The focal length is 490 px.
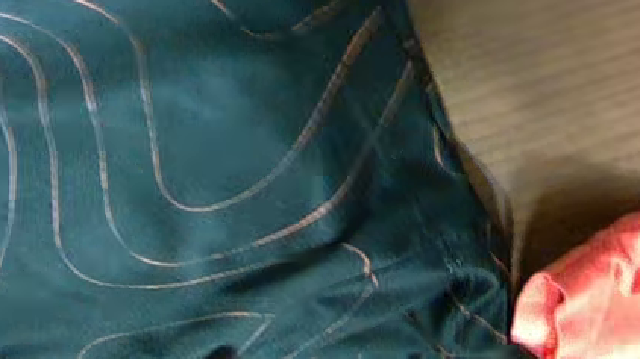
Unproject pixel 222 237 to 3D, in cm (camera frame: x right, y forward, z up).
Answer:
(-3.0, 15.8, -1.8)

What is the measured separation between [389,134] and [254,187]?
4.4 centimetres

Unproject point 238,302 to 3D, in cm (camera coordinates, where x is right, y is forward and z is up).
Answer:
(-2.7, 16.5, -4.1)

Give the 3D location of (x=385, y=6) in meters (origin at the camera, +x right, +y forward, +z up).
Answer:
(0.019, 0.138, 0.048)

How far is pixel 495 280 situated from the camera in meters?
0.151

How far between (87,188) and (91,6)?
0.054 m

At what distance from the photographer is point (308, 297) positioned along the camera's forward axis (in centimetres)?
16.0

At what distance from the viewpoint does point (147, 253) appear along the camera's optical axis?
0.536 feet

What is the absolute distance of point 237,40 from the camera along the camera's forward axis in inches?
5.61

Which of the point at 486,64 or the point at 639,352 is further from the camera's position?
the point at 639,352

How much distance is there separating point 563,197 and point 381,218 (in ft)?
0.199

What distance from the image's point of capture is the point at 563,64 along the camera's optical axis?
0.140m

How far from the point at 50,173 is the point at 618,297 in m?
0.187

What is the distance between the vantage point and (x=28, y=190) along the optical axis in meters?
0.164

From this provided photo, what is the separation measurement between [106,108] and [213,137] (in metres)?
0.033

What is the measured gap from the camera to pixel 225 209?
6.11 inches

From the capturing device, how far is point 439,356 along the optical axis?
0.556 feet

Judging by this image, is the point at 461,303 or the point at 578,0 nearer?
the point at 578,0

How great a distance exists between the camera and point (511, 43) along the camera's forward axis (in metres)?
0.140

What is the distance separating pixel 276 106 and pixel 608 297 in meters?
0.122
